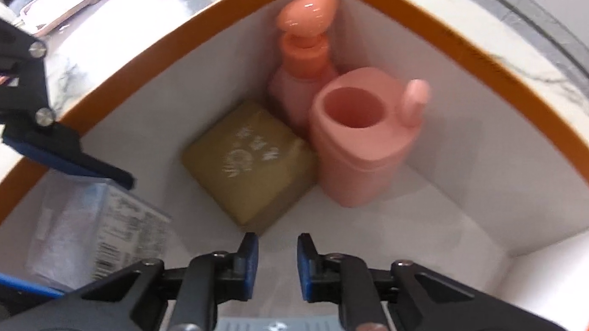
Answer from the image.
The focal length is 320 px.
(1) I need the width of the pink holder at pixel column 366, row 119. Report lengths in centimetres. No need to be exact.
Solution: About 5 cm.
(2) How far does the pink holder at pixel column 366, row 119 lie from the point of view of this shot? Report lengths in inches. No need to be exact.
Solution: Somewhere near 6 in.
